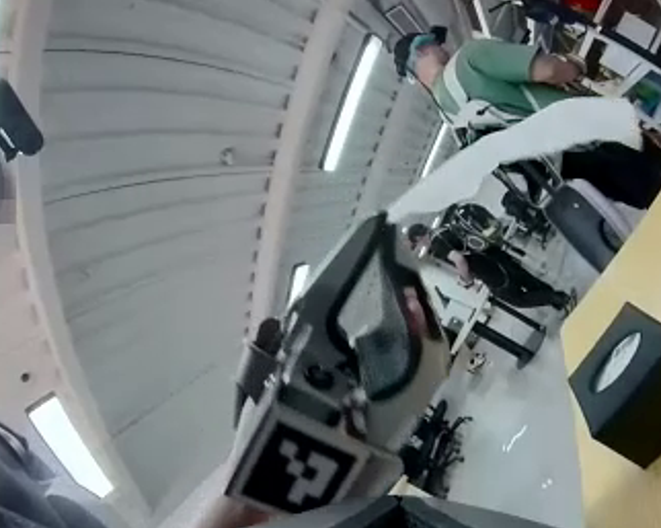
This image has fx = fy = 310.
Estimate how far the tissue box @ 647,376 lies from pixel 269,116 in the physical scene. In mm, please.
2803 millimetres.
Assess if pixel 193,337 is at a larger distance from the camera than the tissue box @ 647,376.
Yep.
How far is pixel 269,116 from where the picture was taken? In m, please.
2.537 metres.
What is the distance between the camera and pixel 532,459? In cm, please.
147.5 centimetres.
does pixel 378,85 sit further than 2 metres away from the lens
Yep.
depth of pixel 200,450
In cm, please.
353.4 centimetres.
